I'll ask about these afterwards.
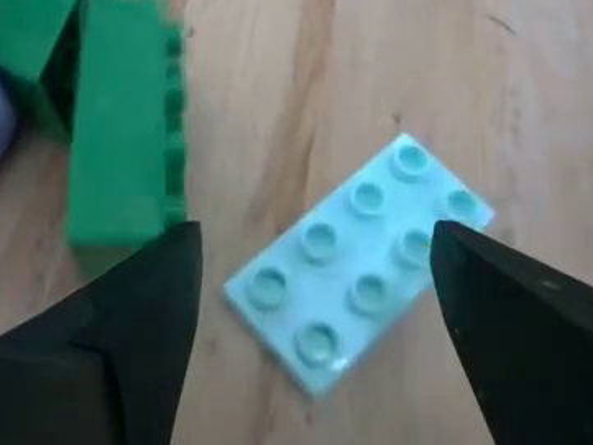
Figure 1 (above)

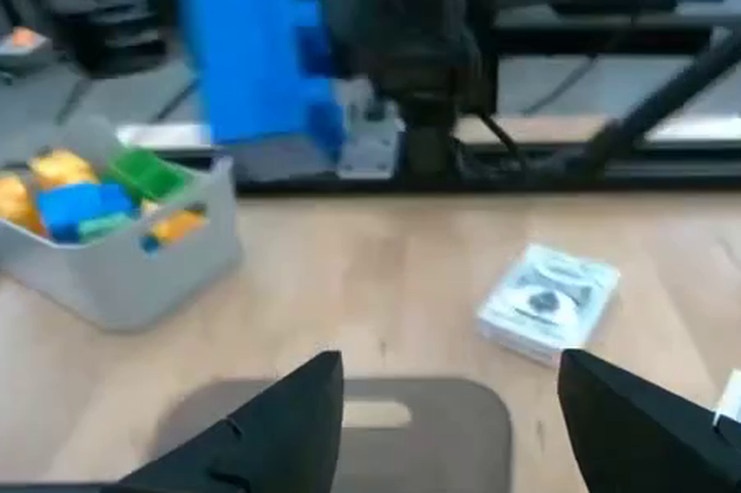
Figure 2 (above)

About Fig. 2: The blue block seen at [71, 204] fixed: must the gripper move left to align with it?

yes

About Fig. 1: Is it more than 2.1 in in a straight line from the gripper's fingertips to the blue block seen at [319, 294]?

no

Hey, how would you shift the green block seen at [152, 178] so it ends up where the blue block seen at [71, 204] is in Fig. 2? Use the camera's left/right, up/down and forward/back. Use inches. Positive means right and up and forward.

(-1.6, -1.0, -1.5)

